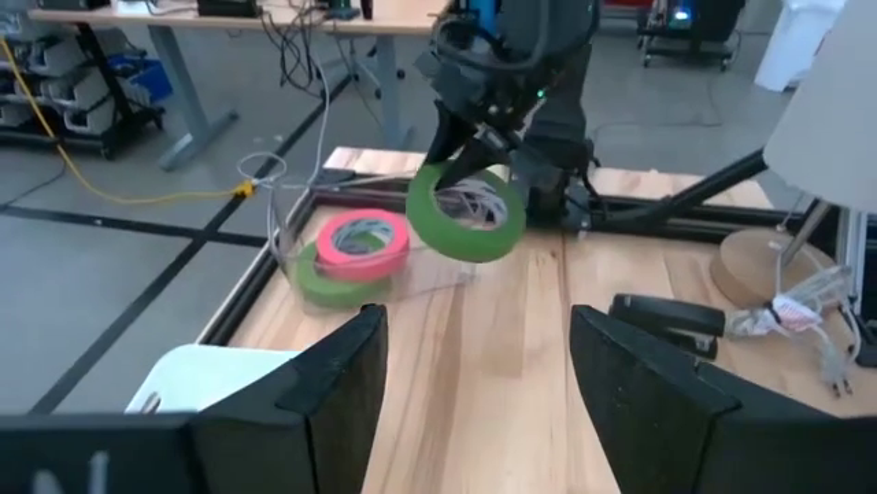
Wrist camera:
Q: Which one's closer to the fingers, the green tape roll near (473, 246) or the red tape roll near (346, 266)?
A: My pick is the green tape roll.
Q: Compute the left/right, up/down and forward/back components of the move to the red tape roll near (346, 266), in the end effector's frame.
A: Move the gripper 12.8 cm to the left, 14.7 cm down and 40.3 cm forward.
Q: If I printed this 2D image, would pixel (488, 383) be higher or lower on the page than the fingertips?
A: In the 2D image, pixel (488, 383) appears lower than the fingertips.
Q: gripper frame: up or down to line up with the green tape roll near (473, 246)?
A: Move the gripper down.
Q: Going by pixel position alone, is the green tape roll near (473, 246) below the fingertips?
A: No.
